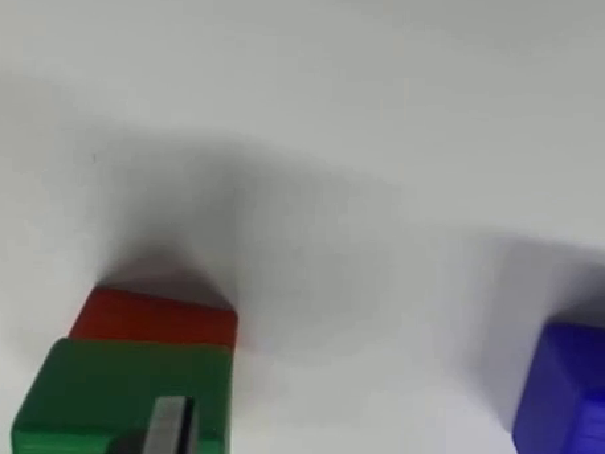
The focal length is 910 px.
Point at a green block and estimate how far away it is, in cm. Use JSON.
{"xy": [102, 379], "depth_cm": 23.2}
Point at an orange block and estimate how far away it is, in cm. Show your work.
Pixel: (121, 317)
Edge pixels: (80, 312), (237, 323)
Size in the image = sqrt((237 - 80)**2 + (323 - 312)**2) = 157 px
Real size ~ 5.1 cm
Depth = focal length * real size / size in the image = 910 * 5.1 / 157 = 29.6 cm
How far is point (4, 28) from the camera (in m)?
0.269
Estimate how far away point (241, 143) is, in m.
0.283
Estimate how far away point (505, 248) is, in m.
0.296
